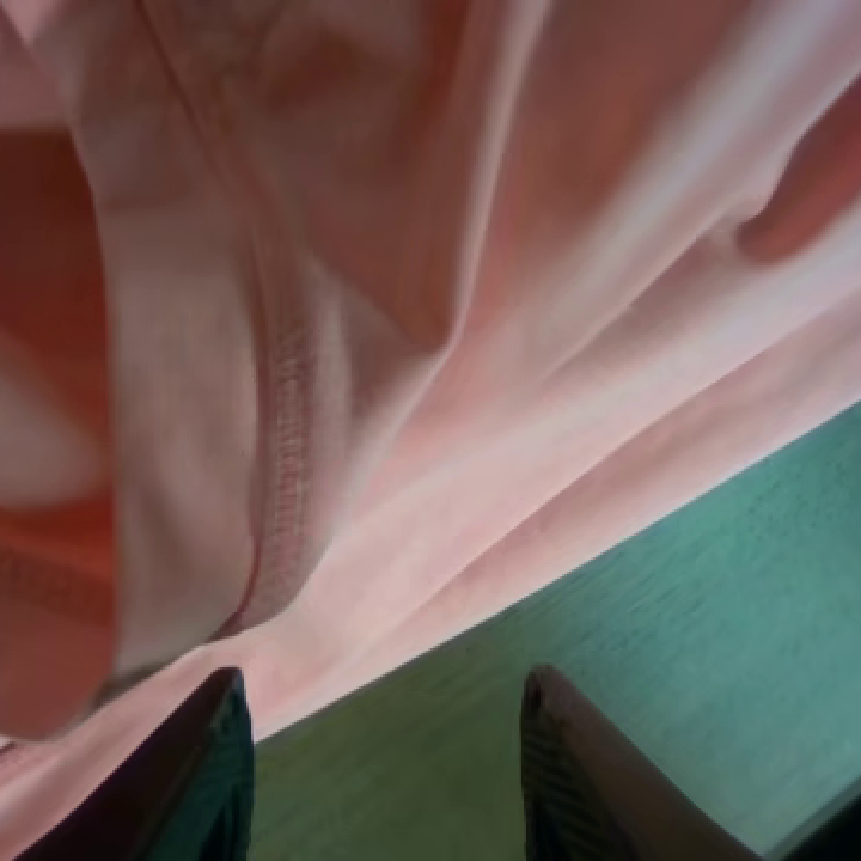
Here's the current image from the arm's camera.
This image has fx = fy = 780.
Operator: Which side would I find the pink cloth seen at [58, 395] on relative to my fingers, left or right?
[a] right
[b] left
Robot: b
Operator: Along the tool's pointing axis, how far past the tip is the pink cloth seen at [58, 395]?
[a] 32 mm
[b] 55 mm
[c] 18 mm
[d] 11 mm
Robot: a
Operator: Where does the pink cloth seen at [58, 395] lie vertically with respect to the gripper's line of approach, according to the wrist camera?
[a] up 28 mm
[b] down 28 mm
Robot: a
